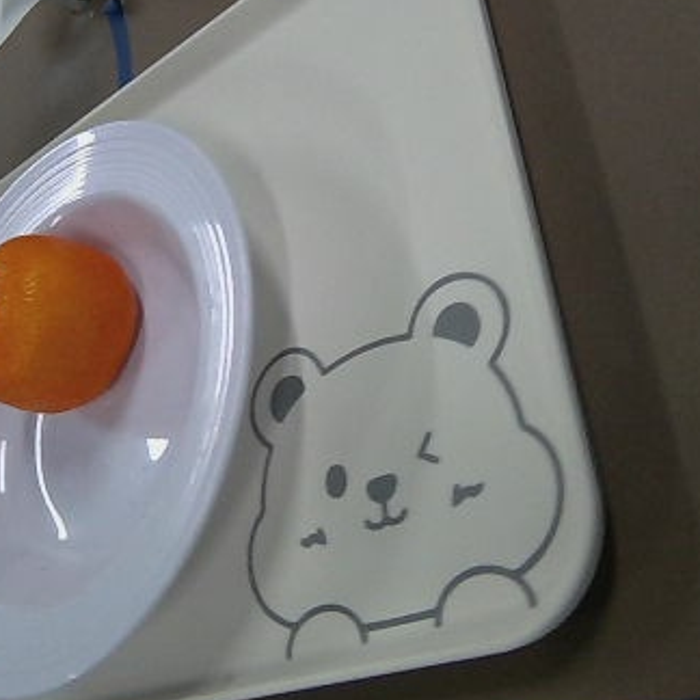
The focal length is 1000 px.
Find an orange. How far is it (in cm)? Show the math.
Pixel: (44, 325)
Endpoints: (10, 405), (85, 240)
Size in pixels = sqrt((85 - 10)^2 + (405 - 240)^2) = 181 px
Real size ≈ 7.2 cm
Distance = focal length * real size / size in pixels = 1000 * 7.2 / 181 = 39.8 cm
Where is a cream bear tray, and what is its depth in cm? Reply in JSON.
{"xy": [456, 150], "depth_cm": 32.8}
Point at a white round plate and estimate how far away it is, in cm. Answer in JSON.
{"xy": [65, 556], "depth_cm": 40.2}
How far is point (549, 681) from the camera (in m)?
0.254
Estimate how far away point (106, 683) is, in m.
0.361
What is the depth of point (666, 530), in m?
0.246
